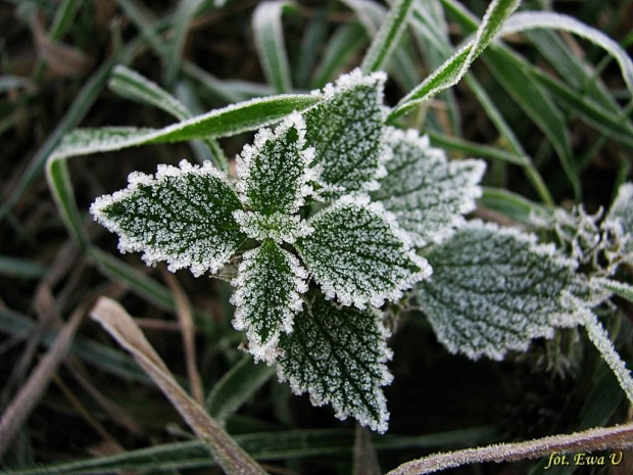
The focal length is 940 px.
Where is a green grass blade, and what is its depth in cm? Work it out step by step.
Location: (186, 128)
Edge pixels: (51, 156), (317, 99)
Apparent size = √((317 − 51)² + (156 − 99)²) = 272 px
Actual size ≈ 5.6 cm
Distance = focal length × actual size / apparent size = 940 × 5.6 / 272 = 19.4 cm
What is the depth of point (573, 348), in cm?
21.1
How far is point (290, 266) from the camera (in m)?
0.174
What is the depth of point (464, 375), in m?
0.248
